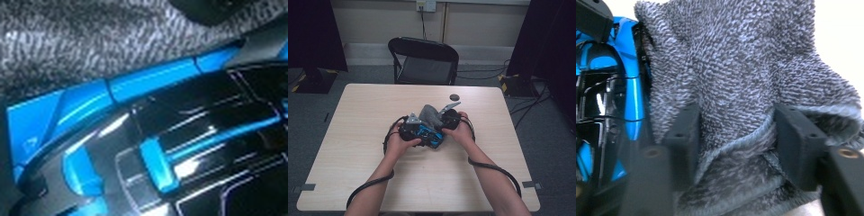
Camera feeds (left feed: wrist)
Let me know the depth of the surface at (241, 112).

10.2 cm

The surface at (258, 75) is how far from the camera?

11.1 cm

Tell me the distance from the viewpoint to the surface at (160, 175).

9.3 cm

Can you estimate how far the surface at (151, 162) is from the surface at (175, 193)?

0.8 cm

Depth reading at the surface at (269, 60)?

11.9 cm

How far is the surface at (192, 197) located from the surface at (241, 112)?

2.2 cm

